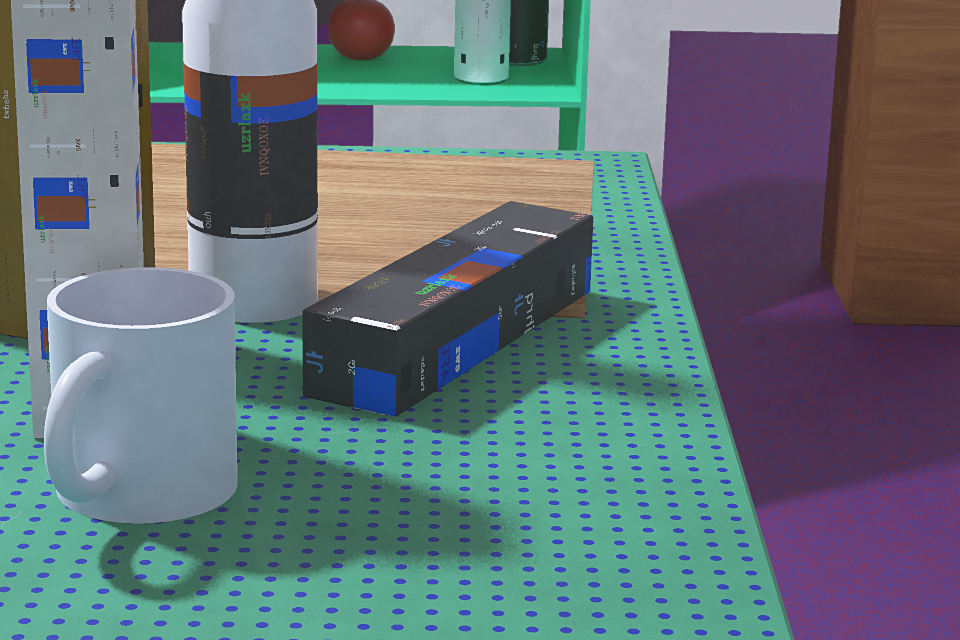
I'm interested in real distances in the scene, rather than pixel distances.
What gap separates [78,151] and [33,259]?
0.047 metres

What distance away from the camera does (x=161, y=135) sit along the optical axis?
4.542 meters

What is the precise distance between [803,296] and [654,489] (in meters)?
2.879

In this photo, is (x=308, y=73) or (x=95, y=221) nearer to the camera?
(x=95, y=221)

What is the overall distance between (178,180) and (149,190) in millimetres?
247

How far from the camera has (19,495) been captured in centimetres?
80.2

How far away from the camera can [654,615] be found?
2.373ft

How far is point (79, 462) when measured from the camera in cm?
78.0

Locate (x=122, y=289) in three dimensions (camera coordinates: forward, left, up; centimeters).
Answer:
(81.7, 13.6, 1.2)

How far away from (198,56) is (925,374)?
251.5cm

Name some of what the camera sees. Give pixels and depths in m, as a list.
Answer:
- mug (142, 394): 0.765 m

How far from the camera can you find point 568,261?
100.4cm

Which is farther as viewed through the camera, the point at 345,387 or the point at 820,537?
the point at 820,537

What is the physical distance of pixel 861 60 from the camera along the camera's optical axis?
137.24 inches

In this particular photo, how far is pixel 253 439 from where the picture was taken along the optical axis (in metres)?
0.857

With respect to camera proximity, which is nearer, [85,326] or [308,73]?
[85,326]

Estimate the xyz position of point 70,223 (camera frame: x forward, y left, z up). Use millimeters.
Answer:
(823, 156, 37)

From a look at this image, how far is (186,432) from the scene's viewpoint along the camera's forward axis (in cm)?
77.6
